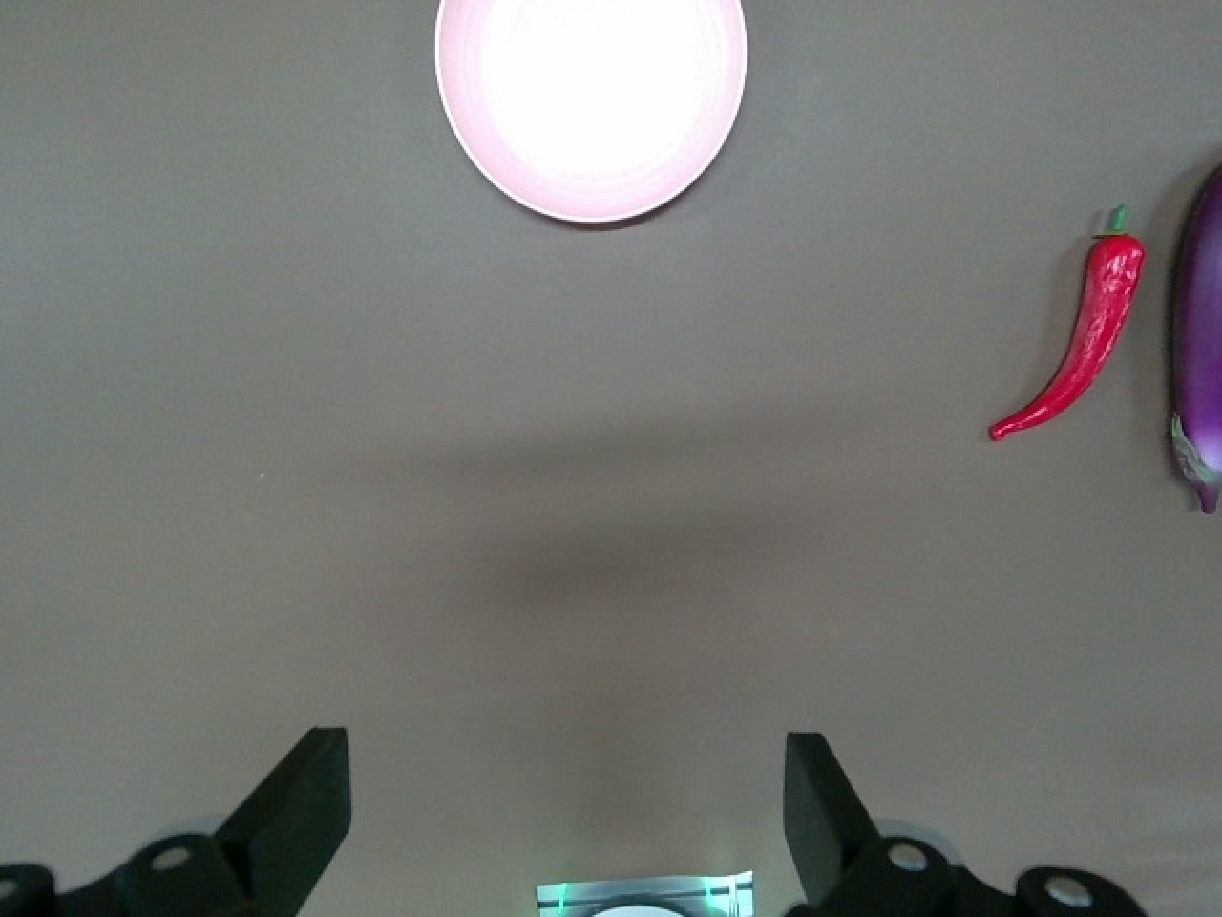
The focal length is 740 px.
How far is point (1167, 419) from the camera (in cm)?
55.0
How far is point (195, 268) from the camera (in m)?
0.52
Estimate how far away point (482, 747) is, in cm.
62.2
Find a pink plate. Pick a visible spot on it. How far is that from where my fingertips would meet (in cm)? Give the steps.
Where the fingertips would meet: at (570, 746), depth ~ 16.4 cm
Pink plate: at (590, 107), depth ~ 48.8 cm
Ahead = object depth - fingertip depth = 48.8 - 16.4 = 32.4 cm
Right of the fingertips ~ -0.7 cm
Down from the fingertips ~ -30.0 cm
Straight-line distance = sqrt(ahead**2 + right**2 + down**2) = sqrt(32.4**2 + (-0.7)**2 + (-30.0)**2) = 44.2 cm
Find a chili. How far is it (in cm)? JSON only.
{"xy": [1079, 344], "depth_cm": 52.3}
